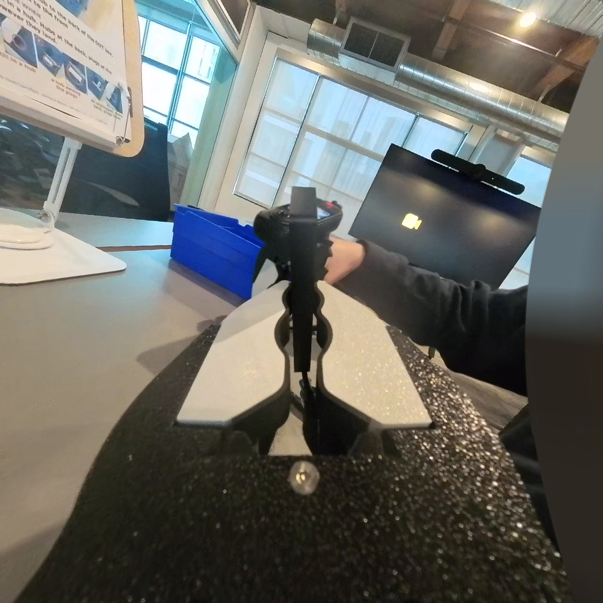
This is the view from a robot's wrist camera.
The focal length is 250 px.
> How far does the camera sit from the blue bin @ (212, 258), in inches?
18.4 in
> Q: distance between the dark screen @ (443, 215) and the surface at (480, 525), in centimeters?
305.2 cm
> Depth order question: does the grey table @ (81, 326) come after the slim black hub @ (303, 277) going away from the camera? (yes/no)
yes
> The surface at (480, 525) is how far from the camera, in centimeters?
4.4 cm
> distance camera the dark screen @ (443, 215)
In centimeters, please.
258.3 cm
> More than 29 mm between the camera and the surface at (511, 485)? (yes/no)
yes
